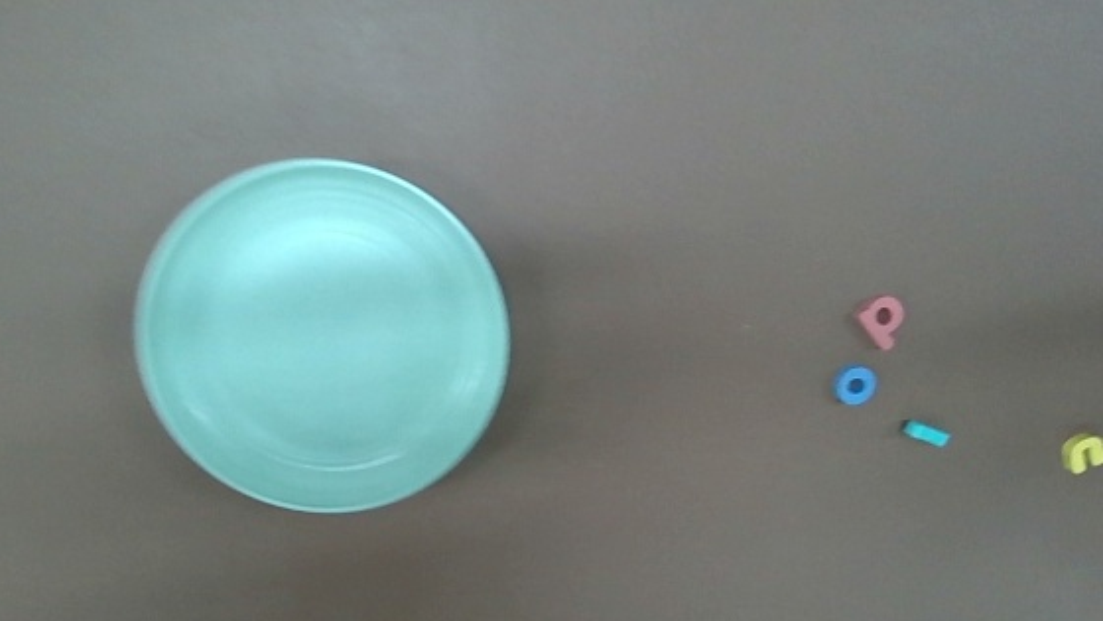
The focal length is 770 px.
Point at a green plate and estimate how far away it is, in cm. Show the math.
Position in the image: (322, 316)
Edges: (136, 336), (509, 336)
Size in the image = 509 - 136 = 373 px
True size: about 19.9 cm
Distance = focal length * true size / size in the image = 770 * 19.9 / 373 = 41.1 cm
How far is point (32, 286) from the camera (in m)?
0.413
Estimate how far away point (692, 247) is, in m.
0.449
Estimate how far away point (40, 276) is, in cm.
41.2
